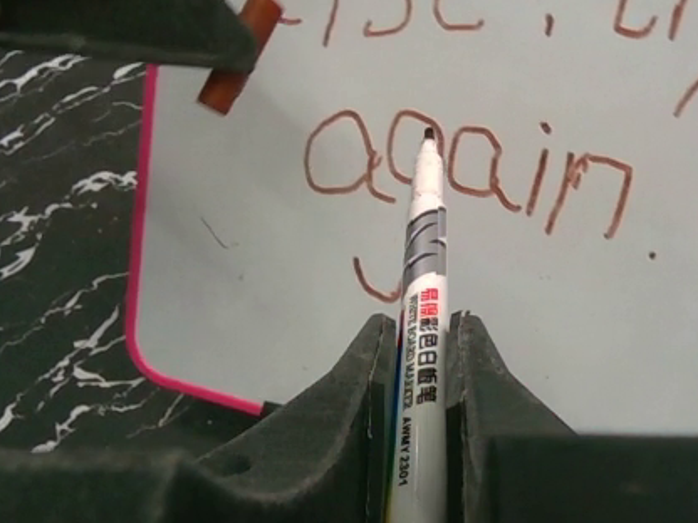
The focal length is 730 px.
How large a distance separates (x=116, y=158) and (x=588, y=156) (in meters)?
0.368

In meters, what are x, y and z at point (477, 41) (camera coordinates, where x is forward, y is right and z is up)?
(0.297, 0.054, 0.092)

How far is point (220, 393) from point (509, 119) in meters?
0.197

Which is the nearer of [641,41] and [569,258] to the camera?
[641,41]

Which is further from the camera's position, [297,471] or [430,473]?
[430,473]

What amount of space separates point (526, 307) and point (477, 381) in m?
0.216

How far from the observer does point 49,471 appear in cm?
3.6

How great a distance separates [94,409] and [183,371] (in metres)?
0.068

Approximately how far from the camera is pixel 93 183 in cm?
53.3

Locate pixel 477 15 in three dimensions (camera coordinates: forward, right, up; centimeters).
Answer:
(29.5, 5.4, 10.2)

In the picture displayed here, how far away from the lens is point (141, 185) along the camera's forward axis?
374 millimetres

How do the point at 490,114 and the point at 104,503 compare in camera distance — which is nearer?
the point at 104,503

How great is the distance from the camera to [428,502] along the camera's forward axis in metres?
0.105

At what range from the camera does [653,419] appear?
11.76 inches

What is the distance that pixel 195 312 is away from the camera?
37.6 centimetres

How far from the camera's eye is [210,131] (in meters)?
0.353

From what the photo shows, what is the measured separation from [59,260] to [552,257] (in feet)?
1.075

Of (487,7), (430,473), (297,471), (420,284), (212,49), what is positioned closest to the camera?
(297,471)

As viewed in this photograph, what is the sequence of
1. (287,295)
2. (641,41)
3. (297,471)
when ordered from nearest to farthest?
(297,471), (641,41), (287,295)

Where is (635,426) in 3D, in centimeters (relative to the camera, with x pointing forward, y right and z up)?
(30.2, 12.4, -7.2)

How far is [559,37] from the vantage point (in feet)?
0.932

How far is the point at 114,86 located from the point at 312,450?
0.569 m

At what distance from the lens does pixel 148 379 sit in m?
0.427
